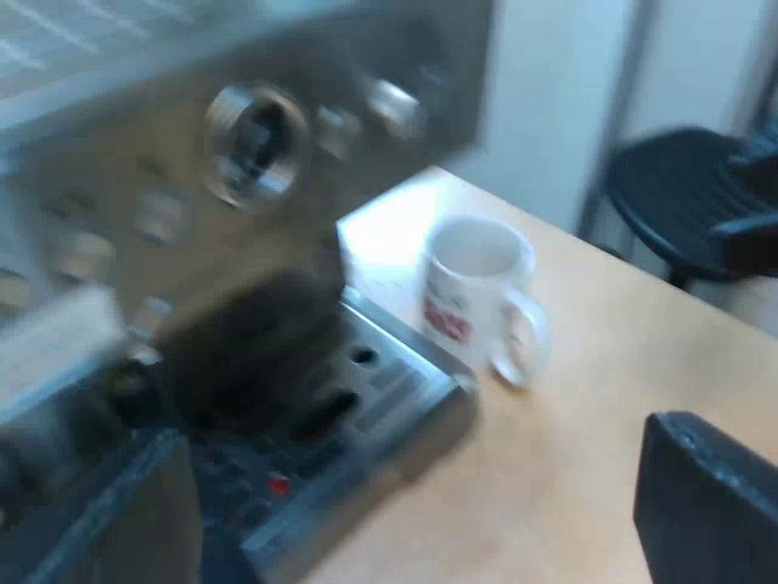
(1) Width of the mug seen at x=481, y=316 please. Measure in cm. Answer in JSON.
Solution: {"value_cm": 8.6}
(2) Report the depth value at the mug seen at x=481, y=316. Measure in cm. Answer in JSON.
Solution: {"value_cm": 53.5}
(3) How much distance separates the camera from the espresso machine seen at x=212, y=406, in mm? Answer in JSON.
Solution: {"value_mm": 467}
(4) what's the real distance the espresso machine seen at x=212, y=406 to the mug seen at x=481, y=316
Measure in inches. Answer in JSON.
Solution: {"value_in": 7.8}
